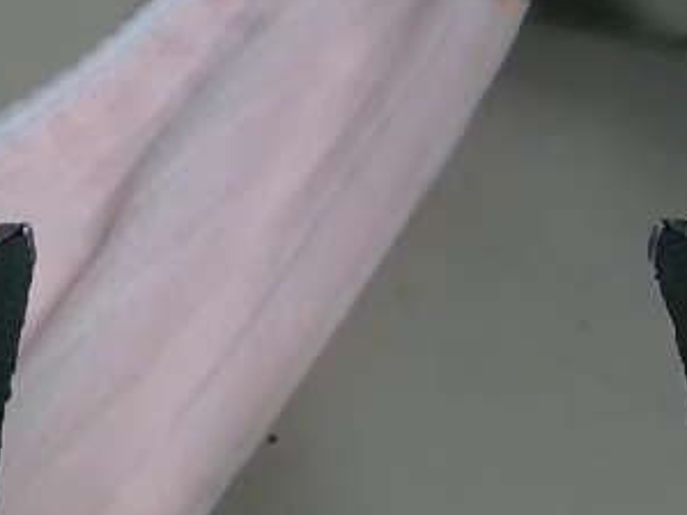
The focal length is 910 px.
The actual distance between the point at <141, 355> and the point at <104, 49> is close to 12 centimetres.
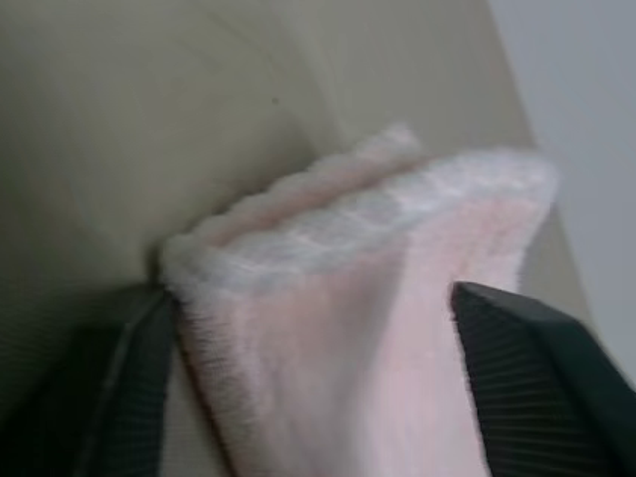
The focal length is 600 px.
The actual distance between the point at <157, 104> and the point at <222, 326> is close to 4 centimetres.
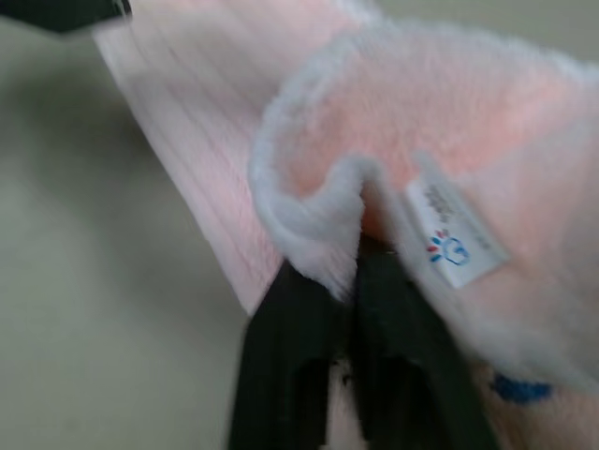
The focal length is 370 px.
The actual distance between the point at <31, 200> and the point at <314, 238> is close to 14 centimetres.
